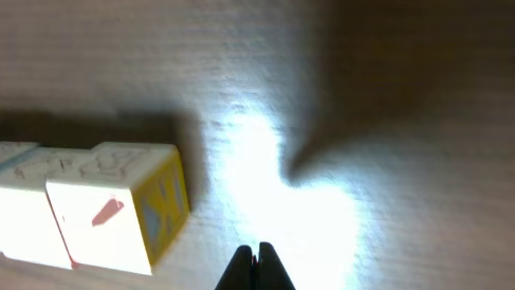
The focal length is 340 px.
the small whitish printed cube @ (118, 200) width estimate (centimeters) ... 4.2
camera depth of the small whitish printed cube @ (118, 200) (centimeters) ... 9.7
